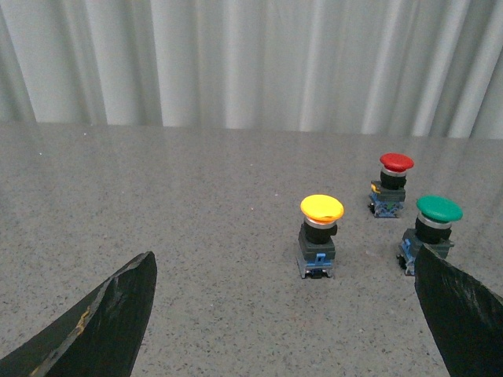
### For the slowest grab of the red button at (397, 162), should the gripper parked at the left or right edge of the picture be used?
left

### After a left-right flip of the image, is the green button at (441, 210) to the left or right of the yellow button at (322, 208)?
left

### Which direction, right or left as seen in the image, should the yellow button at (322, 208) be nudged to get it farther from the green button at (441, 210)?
left

